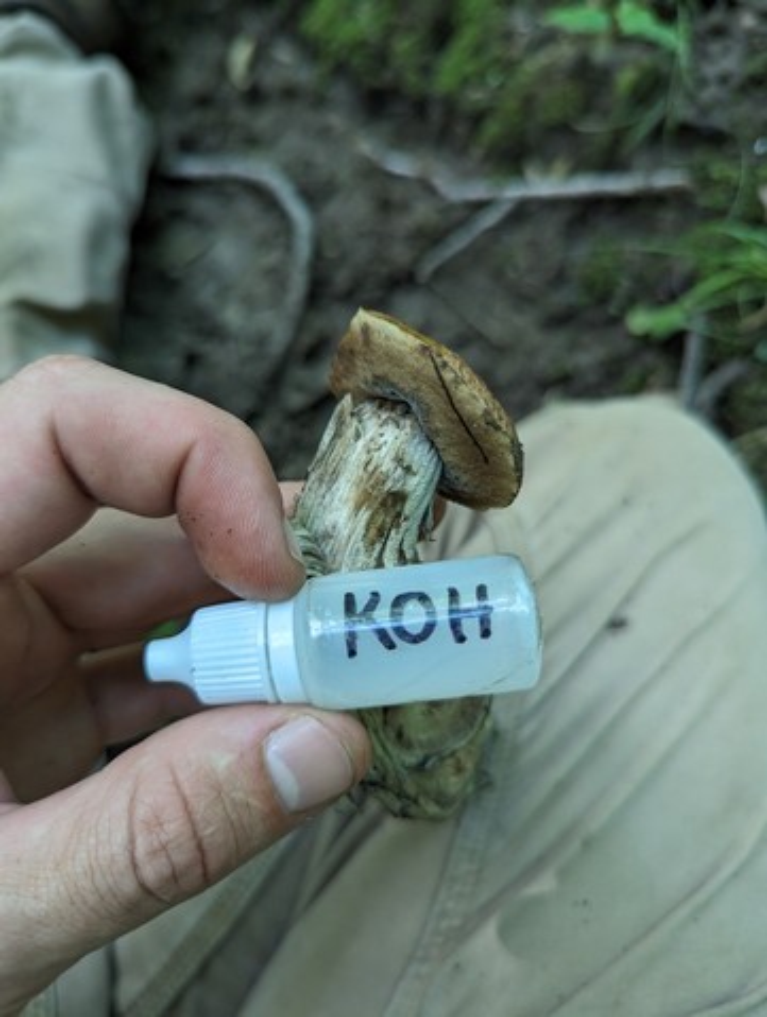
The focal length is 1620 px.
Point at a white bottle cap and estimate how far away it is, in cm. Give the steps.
Location: (232, 654)
Edges: (145, 657), (294, 652)
Size in pixels = sqrt((294 - 145)^2 + (657 - 652)^2) = 149 px
Physical size: about 2.3 cm
Depth = focal length * physical size / size in pixels = 1620 * 2.3 / 149 = 25.0 cm
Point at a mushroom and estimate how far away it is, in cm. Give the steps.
Location: (391, 510)
Edges: (391, 319), (421, 816)
Size in pixels = sqrt((421 - 391)^2 + (816 - 319)^2) = 498 px
Physical size: about 8.8 cm
Depth = focal length * physical size / size in pixels = 1620 * 8.8 / 498 = 28.6 cm
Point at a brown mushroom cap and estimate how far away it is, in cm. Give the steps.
Location: (434, 406)
Edges: (351, 323), (517, 491)
Size in pixels = sqrt((517 - 351)^2 + (491 - 323)^2) = 236 px
Physical size: about 4.0 cm
Depth = focal length * physical size / size in pixels = 1620 * 4.0 / 236 = 27.5 cm
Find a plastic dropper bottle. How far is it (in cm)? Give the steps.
Location: (366, 640)
Edges: (145, 661), (536, 618)
Size in pixels = sqrt((536 - 145)^2 + (661 - 618)^2) = 393 px
Physical size: about 6.2 cm
Depth = focal length * physical size / size in pixels = 1620 * 6.2 / 393 = 25.6 cm
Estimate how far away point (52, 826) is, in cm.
24.7
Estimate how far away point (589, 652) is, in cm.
33.7
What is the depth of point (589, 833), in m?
0.310
